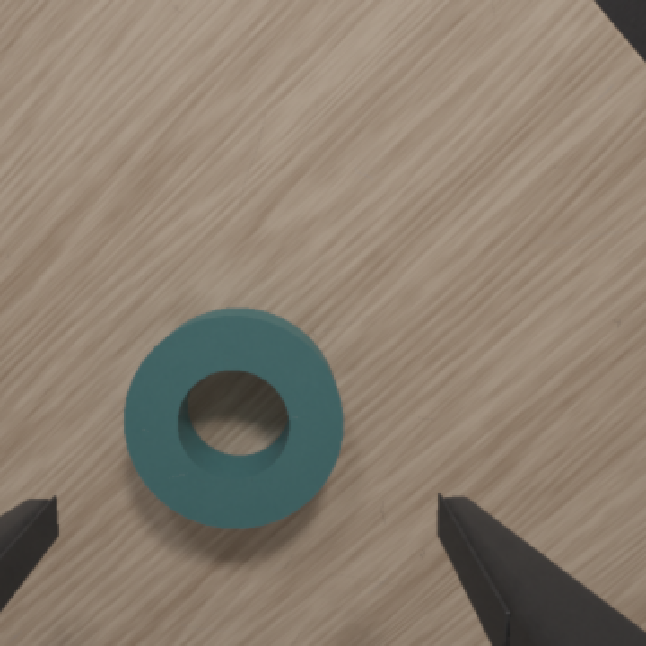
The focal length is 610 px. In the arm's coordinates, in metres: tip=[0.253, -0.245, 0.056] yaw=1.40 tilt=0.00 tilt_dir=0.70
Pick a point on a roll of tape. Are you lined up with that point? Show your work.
Roll of tape: at (212, 471)
Going straight down, the gripper lands at: (259, 426)
Offset right in the image ≈ -0.014 m
Offset up in the image ≈ -0.008 m
Image right, in the arm's axes = (cos(yaw), sin(yaw)) = (cos(1.40), sin(1.40)) = (0.170, 0.985)
Image up, in the arm's axes = (-sin(yaw), cos(yaw)) = (-0.985, 0.170)
Move = offset right × image right + offset up × image up = -0.014 × (0.170, 0.985) + (-0.008) × (-0.985, 0.170) = (0.005, -0.015) m
New position = tip + move = (0.253, -0.245) + (0.005, -0.015) = (0.258, -0.260) m
Length of the move = √(0.005² + (-0.015)²) = 0.016 m
Lined up (within 0.02 m)? 0.016 < 0.02, so yes
